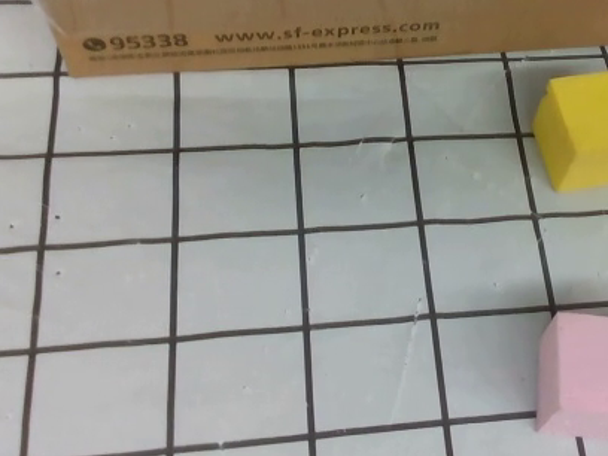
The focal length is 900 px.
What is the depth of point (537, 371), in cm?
35.4
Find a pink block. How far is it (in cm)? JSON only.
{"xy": [598, 391], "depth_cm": 31.5}
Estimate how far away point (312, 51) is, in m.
0.401
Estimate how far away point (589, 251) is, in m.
0.385
